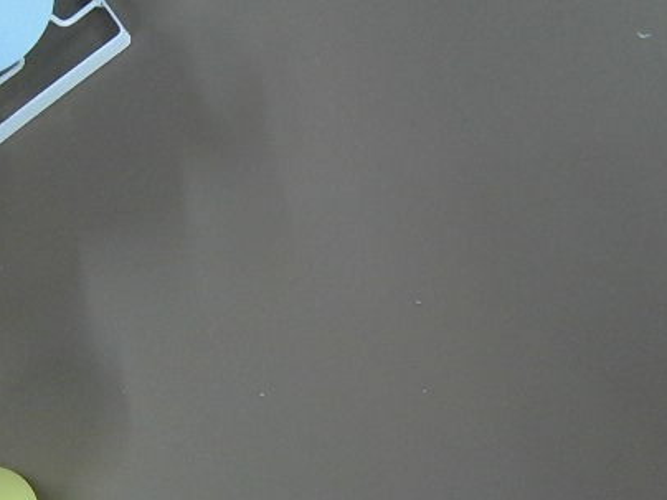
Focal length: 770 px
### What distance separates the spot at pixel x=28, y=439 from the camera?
40.3 cm.

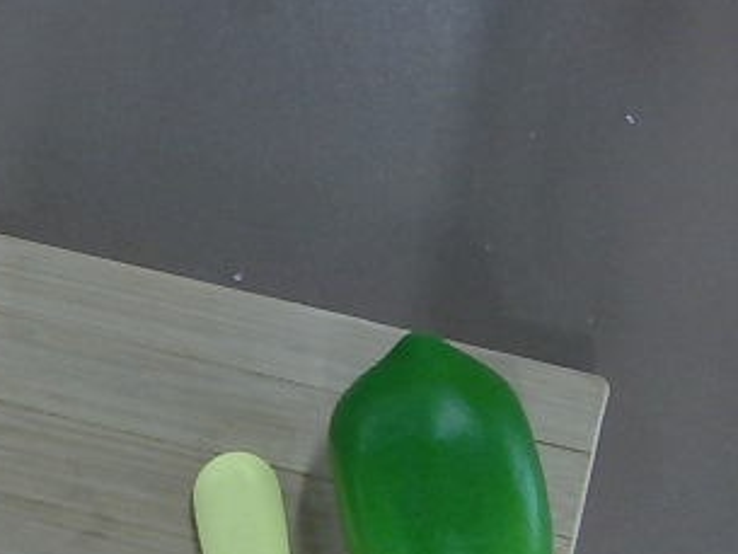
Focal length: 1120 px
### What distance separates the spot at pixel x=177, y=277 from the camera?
28.9 cm.

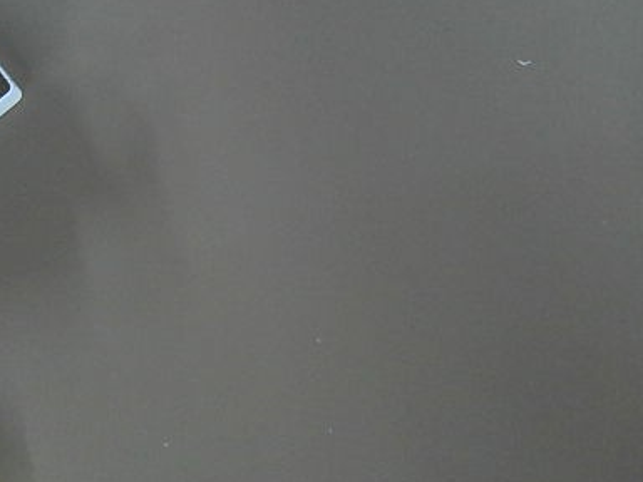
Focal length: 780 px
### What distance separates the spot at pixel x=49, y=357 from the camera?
37.3 cm.

